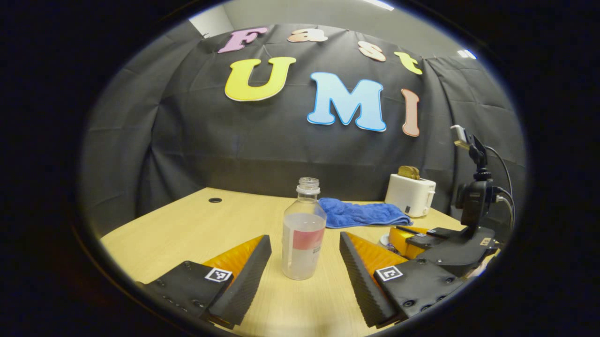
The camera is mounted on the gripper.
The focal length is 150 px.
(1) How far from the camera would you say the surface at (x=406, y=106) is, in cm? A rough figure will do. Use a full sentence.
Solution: Looking through the camera, the surface at (x=406, y=106) is about 54 cm away.
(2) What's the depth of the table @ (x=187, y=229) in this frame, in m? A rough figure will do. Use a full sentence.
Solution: From the lens, the table @ (x=187, y=229) is about 0.28 m away.
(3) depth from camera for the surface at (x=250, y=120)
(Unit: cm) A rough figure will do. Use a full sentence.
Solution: The z-distance from the camera to the surface at (x=250, y=120) is 54 cm.
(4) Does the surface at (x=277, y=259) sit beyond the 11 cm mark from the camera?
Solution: Yes
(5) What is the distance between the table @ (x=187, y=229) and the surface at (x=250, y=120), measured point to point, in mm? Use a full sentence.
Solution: The real-world distance between the table @ (x=187, y=229) and the surface at (x=250, y=120) is approximately 489 mm.
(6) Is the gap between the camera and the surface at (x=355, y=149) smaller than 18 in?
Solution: No
